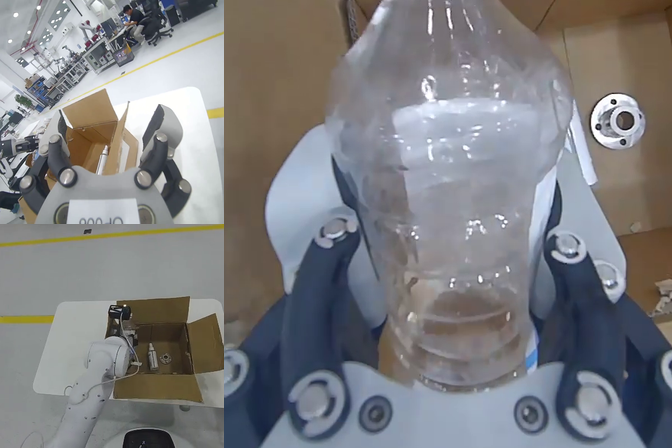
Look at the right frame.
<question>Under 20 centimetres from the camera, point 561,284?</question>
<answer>Yes</answer>
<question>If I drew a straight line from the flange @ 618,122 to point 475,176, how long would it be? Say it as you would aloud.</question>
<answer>Thirty-three centimetres</answer>
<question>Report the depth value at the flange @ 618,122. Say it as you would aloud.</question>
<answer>Thirty-six centimetres</answer>
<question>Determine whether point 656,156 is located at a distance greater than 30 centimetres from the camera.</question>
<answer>Yes</answer>
